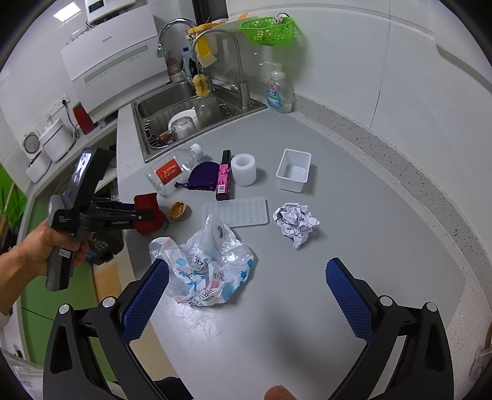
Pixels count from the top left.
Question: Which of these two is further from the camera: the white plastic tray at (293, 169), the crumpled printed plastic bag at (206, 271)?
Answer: My answer is the white plastic tray.

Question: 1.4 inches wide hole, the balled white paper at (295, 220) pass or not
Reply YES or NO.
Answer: NO

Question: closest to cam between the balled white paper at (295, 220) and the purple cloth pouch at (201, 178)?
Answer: I'd say the balled white paper.

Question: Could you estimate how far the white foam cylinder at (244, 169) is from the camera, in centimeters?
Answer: Roughly 31.8 centimeters.

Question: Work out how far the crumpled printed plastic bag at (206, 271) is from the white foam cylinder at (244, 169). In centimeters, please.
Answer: Looks like 17.7 centimeters.

